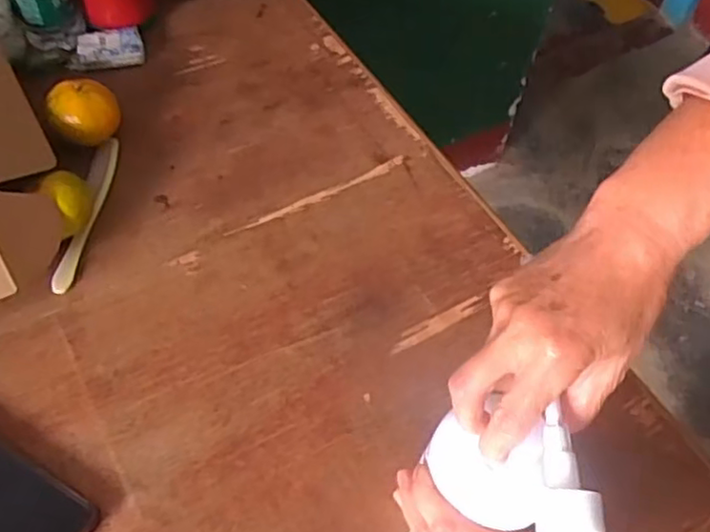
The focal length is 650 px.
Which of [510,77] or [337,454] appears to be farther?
[510,77]

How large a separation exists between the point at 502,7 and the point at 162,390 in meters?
0.95

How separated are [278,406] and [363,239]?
176 millimetres

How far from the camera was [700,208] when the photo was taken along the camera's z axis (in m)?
0.31

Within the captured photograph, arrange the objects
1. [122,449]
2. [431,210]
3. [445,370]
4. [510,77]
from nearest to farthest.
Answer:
[122,449], [445,370], [431,210], [510,77]

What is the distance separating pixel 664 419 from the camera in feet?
1.68

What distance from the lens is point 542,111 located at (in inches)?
66.07

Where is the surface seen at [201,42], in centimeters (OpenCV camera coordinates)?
(-17.2, -25.1, 73.2)

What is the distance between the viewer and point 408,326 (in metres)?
0.55

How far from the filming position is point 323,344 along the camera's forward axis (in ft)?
1.75

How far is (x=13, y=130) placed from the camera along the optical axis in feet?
1.94

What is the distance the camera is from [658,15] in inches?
76.75

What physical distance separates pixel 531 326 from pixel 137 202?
1.407ft

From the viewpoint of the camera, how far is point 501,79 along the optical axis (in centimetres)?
134.3

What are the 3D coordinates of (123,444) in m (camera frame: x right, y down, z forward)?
(-0.172, 0.133, 0.483)

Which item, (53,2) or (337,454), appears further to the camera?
(53,2)

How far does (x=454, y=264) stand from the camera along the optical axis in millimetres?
586

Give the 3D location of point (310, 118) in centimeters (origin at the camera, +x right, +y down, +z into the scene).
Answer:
(-4.6, -15.3, 67.8)

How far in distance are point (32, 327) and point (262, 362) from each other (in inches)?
7.52

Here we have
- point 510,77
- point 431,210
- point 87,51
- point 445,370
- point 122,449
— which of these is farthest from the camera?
point 510,77

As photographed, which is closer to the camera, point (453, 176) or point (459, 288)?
point (459, 288)

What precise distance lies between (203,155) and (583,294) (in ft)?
1.43

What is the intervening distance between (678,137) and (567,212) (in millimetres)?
1287
